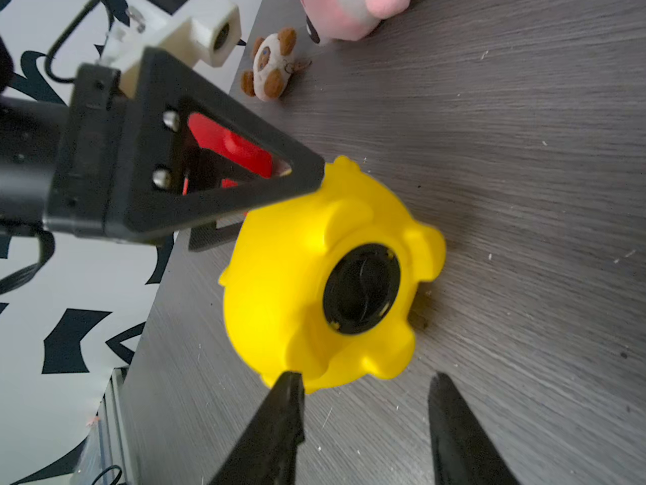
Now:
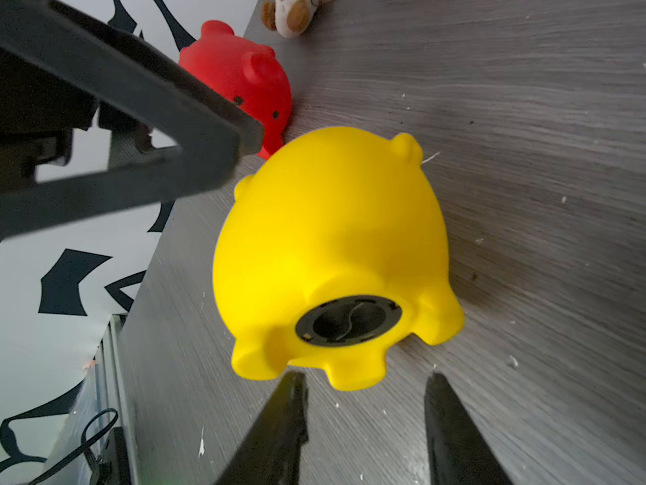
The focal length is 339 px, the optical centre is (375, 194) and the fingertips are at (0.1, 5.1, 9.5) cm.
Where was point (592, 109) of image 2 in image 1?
[508, 179]
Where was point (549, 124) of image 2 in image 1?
[477, 190]
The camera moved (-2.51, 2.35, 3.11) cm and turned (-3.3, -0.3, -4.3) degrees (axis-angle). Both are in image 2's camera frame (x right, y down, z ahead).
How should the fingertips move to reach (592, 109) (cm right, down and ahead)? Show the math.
In image 1: (508, 179)
Lens distortion: small
With the camera's turn undone = (508, 179) rotated by (3.3, 0.3, 4.3) degrees = (512, 169)
Disparity in x = 512 - 592 = -80 px
Pixels from centre = 512 - 375 = 137 px
Depth = (focal length × move right - pixels from centre × move ahead) / disparity = (339 × (-2.51) - 137 × 3.11) / (-80) = (-850.89 - 426.07) / (-80) = -1276.96 / (-80) = 16.0 cm
Right of the camera ≈ 10.3 cm
Down from the camera ≈ -3.7 cm
From the fingertips = (right, down, depth) - fingertips = (10.3, -3.7, 16.0) - (0.1, 5.1, 9.5) = (10.2, -8.8, 6.5) cm
Would the fingertips close on that exact spot? no
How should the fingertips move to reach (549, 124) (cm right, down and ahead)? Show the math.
In image 1: (477, 190)
Lens distortion: small
With the camera's turn undone = (477, 190) rotated by (3.3, 0.3, 4.3) degrees = (480, 178)
Disparity in x = 480 - 549 = -69 px
Pixels from centre = 480 - 375 = 105 px
Depth = (focal length × move right - pixels from centre × move ahead) / disparity = (339 × (-2.51) - 105 × 3.11) / (-69) = (-850.89 - 326.55) / (-69) = -1177.44 / (-69) = 17.1 cm
Right of the camera ≈ 8.8 cm
Down from the camera ≈ -3.3 cm
From the fingertips = (right, down, depth) - fingertips = (8.8, -3.3, 17.1) - (0.1, 5.1, 9.5) = (8.7, -8.4, 7.6) cm
Would the fingertips close on that exact spot? no
